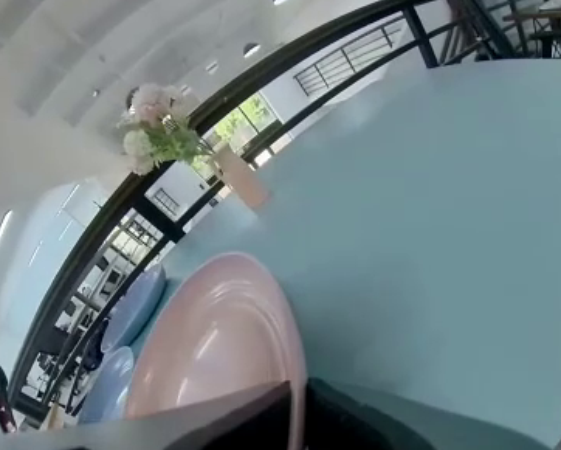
- Of point <436, 278> and point <372, 384>, which has the smaller depth?
- point <372, 384>
- From this vantage point, how far off is point <239, 283>, in millimetres?
- 185 mm
- I'm wondering how far point <299, 280> is from point <101, 244>. Give it in millimetres.
- 832 mm
- ok so point <299, 280> and point <299, 146>, which one is further away from the camera in this shot
- point <299, 146>
- What distance is there between point <372, 384> and point <239, 283>, in millimetres?
- 124 mm
- how far is point <436, 278> from point <240, 249> in real life
Give it in millimetres.
- 294 mm
- Point <101, 244> is how far from the camera, in millimetres?
- 738 mm
